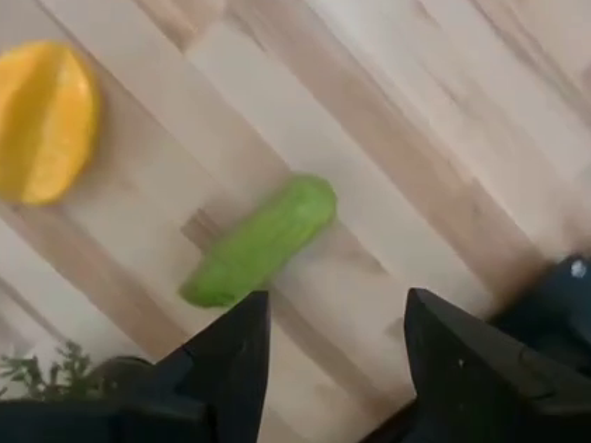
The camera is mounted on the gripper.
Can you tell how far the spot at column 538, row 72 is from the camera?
29.9 cm
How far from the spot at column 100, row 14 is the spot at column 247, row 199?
15.2 cm
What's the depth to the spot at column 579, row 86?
30.0 cm
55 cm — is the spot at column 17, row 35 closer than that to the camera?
Yes
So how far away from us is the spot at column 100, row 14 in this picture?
29.3 cm
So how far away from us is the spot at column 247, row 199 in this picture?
31.9 cm
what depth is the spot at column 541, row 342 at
28.5 cm
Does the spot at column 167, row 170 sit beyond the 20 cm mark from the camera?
Yes
